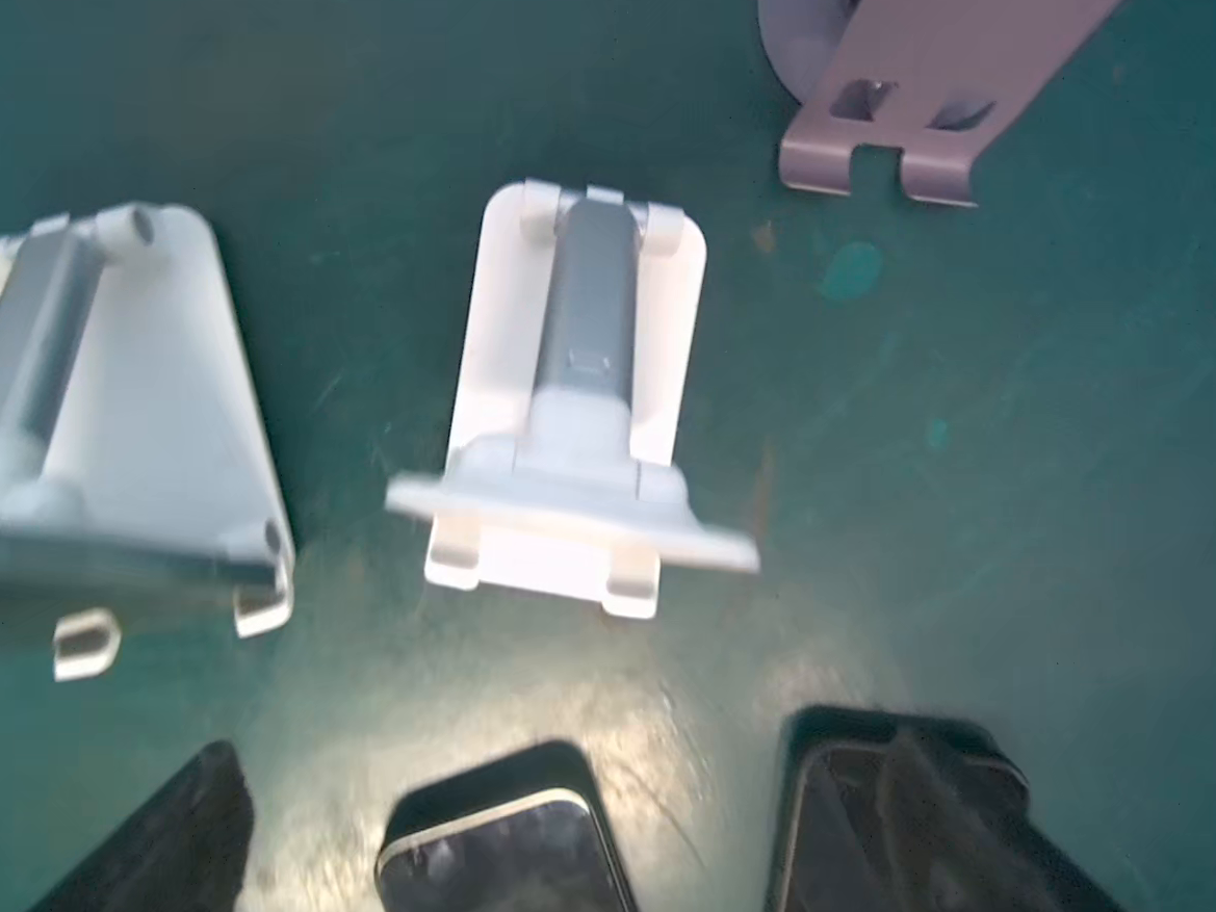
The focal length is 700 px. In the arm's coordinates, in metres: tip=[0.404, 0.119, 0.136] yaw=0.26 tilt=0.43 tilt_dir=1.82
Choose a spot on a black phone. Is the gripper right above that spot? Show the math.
Black phone: at (509, 904)
Going straight down, the gripper lands at: (547, 567)
Offset right in the picture ≈ -0.011 m
Offset up in the picture ≈ -0.104 m
Picture right, in the arm's axes = (cos(yaw), sin(yaw)) = (cos(0.26), sin(0.26)) = (0.966, 0.257)
Picture up, in the arm's axes = (-sin(yaw), cos(yaw)) = (-0.257, 0.966)
Move = offset right * picture right + offset up * picture up = -0.011 * (0.966, 0.257) + (-0.104) * (-0.257, 0.966) = (0.016, -0.103) m
Target = tip + move = (0.404, 0.119) + (0.016, -0.103) = (0.420, 0.016) m
Length of the move = sqrt(0.016^2 + (-0.103)^2) = 0.104 m
Lined up (within 0.02 m)? 0.104 >= 0.02, so no
